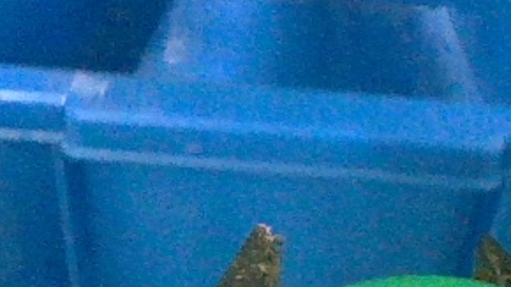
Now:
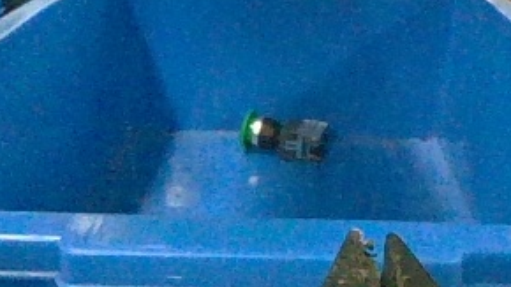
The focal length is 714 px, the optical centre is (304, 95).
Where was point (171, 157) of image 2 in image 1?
[171, 11]
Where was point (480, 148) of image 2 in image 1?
[493, 22]
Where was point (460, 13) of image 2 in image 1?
out of view
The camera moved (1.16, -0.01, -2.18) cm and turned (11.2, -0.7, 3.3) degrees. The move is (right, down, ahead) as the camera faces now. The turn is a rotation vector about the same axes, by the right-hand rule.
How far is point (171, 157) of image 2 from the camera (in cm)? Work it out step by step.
Same point in image 1: (171, 11)
Lens distortion: small
Corrected for the turn = (171, 11) rotated by (-11.2, 0.7, -3.3) degrees = (180, 159)
Shift in x = 180 - 171 = 9 px, too small to triangulate
Estimated depth ≈ 64.9 cm
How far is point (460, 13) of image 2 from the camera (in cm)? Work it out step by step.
Same point in image 1: out of view, so can't triangulate
Estimated depth ≈ 64.8 cm
